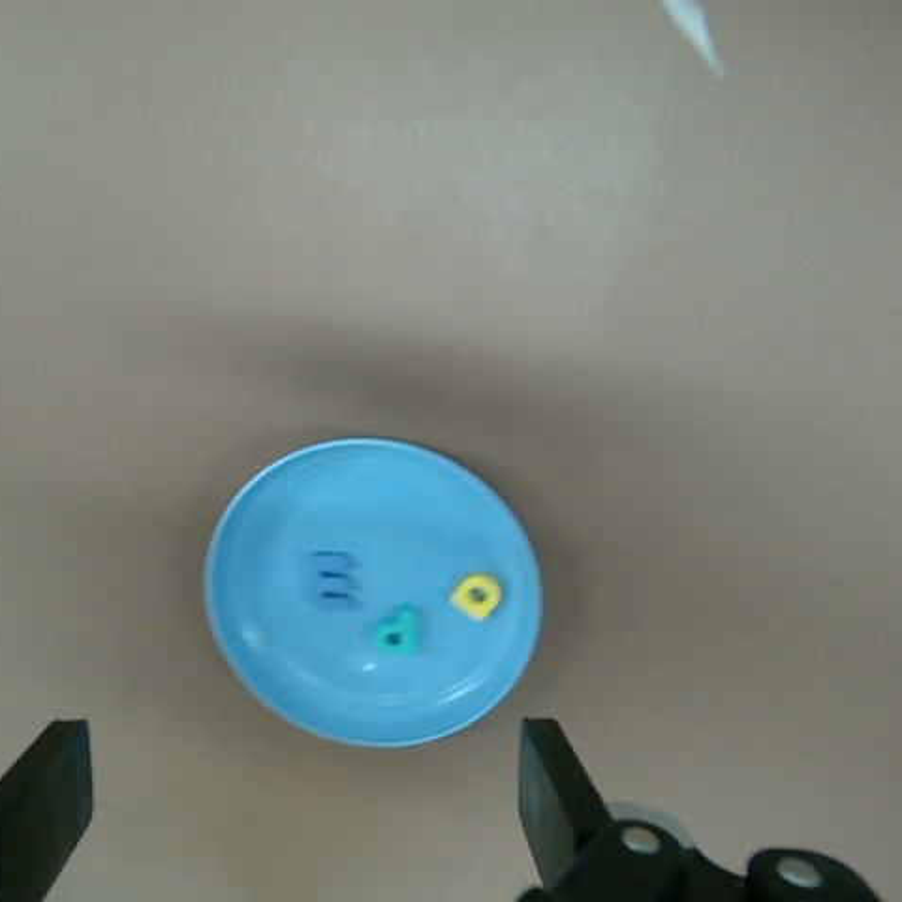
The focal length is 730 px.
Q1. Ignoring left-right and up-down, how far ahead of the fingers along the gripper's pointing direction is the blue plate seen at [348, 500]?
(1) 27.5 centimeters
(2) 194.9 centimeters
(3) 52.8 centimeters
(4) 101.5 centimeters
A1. (1) 27.5 centimeters

